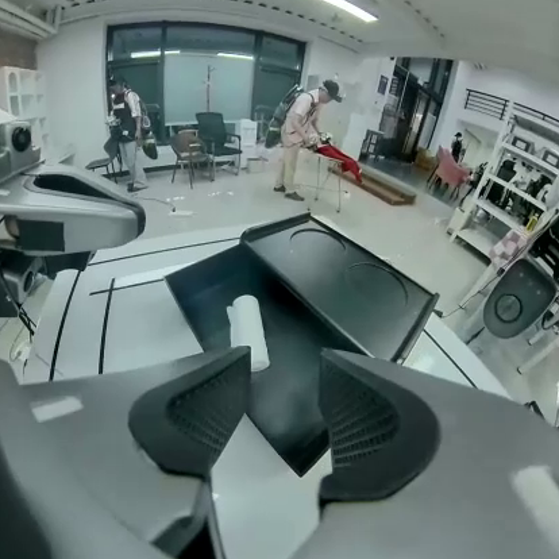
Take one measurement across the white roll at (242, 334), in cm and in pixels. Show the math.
Actual size ≈ 3.7 cm
Edges: (231, 337), (263, 331)
Size in the image = √((263 − 231)² + (337 − 331)²) = 33 px
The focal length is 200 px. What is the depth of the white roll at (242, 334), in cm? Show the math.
Depth = focal length × actual size / size in the image = 200 × 3.7 / 33 = 22.4 cm
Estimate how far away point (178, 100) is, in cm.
283.8
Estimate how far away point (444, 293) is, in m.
1.566
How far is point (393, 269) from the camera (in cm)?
26.4
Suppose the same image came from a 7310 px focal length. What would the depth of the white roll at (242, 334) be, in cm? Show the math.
Depth = focal length × actual size / size in the image = 7310 × 3.7 / 33 = 819.6 cm
